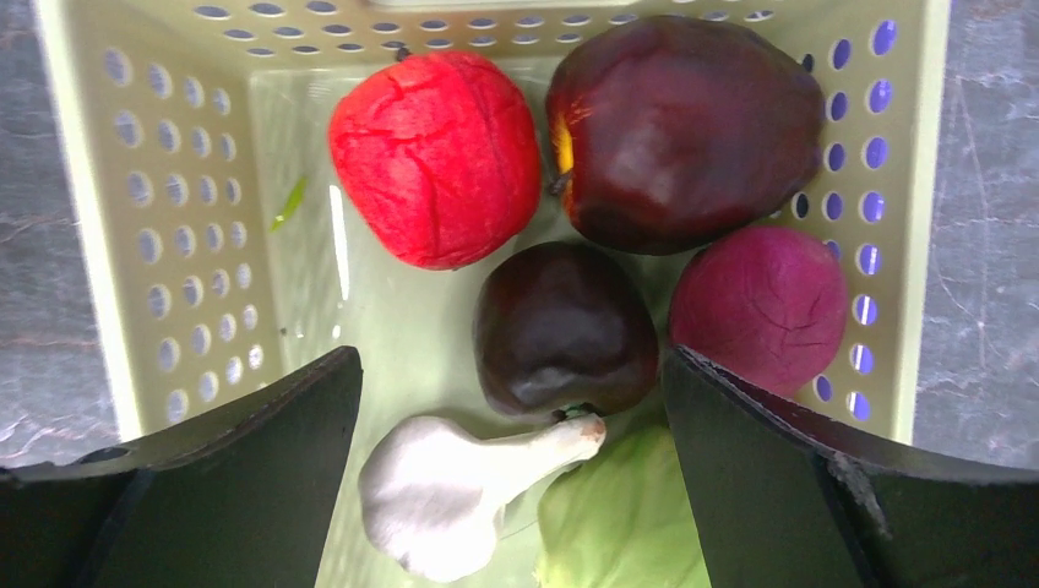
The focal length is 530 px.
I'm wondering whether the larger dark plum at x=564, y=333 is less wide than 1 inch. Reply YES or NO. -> NO
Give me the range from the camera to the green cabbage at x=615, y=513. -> roughly 6.5 inches
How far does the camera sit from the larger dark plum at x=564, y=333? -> roughly 6.3 inches
